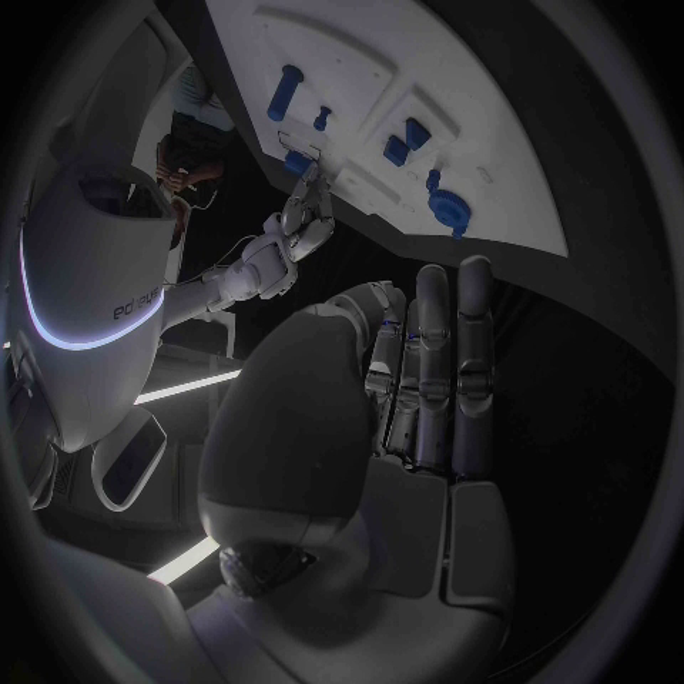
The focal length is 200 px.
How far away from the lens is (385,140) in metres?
0.16

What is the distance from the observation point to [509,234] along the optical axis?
0.17 m

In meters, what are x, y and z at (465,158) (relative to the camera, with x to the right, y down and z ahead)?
(0.110, -0.135, 0.128)

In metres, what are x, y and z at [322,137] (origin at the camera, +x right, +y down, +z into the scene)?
(-0.028, -0.202, 0.188)

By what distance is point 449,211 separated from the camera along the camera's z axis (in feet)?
0.65

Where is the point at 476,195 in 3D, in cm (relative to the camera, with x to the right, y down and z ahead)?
(14.2, -12.8, 16.1)

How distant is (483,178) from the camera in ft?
0.44

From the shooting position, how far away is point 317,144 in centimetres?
19.9

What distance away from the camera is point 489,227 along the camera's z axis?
190 mm

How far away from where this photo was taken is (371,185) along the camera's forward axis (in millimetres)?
249

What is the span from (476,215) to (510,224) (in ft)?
0.15

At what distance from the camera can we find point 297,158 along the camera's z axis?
0.25 metres

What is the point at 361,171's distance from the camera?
0.24 metres
